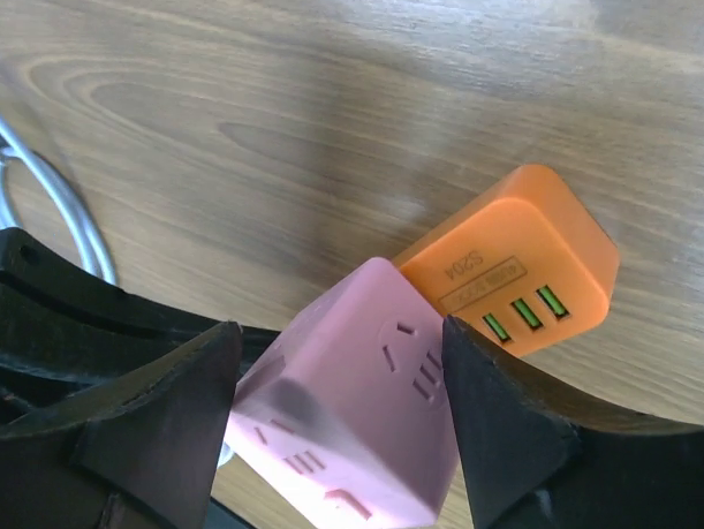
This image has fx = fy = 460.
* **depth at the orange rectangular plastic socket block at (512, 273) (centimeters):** 13.6
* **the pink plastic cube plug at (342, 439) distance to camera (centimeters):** 12.1
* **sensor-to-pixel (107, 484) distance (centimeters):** 6.9
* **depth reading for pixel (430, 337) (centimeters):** 14.5
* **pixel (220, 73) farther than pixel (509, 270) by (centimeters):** 6.2
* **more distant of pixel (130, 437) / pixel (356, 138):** pixel (356, 138)
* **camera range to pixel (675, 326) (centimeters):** 14.9
